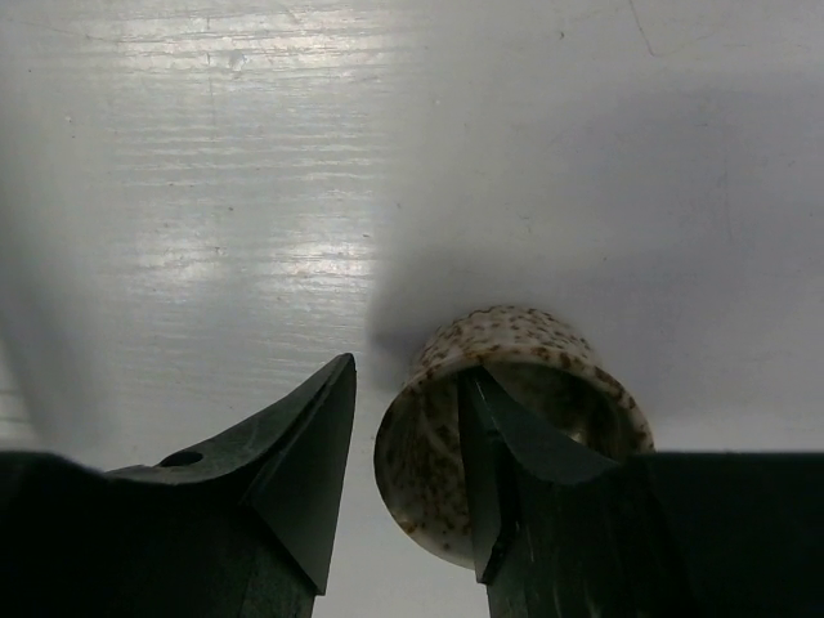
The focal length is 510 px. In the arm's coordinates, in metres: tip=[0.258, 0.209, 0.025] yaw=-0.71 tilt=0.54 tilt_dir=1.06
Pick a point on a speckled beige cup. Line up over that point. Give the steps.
Speckled beige cup: at (515, 354)
Where the gripper would land: (403, 368)
Offset right in the picture ≈ 0.030 m
Offset up in the picture ≈ 0.016 m
Picture right, in the arm's axes = (cos(yaw), sin(yaw)) = (cos(-0.71), sin(-0.71)) = (0.758, -0.652)
Picture up, in the arm's axes = (-sin(yaw), cos(yaw)) = (0.652, 0.758)
Move = offset right * picture right + offset up * picture up = 0.030 * (0.758, -0.652) + 0.016 * (0.652, 0.758) = (0.033, -0.007) m
New position = tip + move = (0.258, 0.209) + (0.033, -0.007) = (0.291, 0.202) m
Distance to move = sqrt(0.033^2 + (-0.007)^2) = 0.034 m
Lined up to begin with (within 0.02 m)? 0.034 >= 0.02, so no
